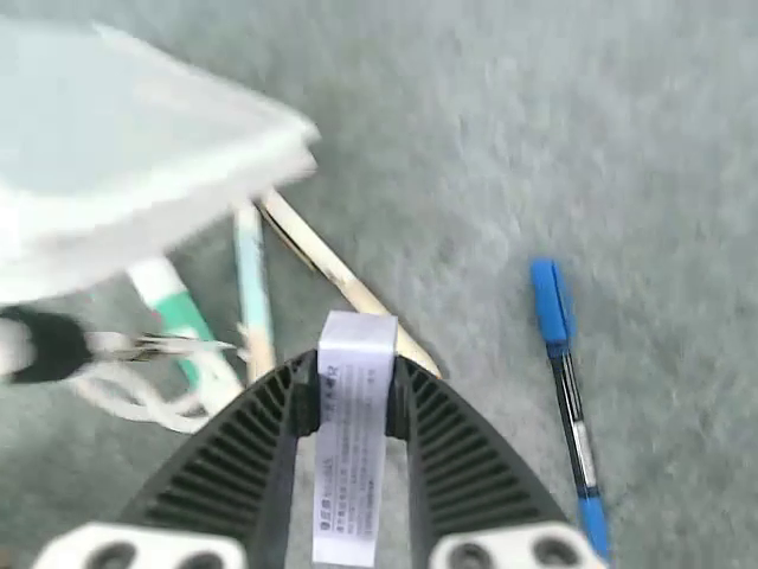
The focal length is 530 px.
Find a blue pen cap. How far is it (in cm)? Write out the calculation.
Position in the image: (551, 293)
Opposite edges: (544, 259), (561, 344)
Span in the image = √((561 − 544)² + (344 − 259)²) = 87 px
Physical span ≈ 4.4 cm
Depth = focal length × physical span ÷ span in the image = 530 × 4.4 ÷ 87 = 26.8 cm
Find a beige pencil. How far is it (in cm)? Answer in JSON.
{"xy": [296, 231], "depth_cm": 27.5}
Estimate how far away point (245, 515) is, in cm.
8.2
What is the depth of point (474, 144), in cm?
30.0
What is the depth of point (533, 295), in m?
0.280
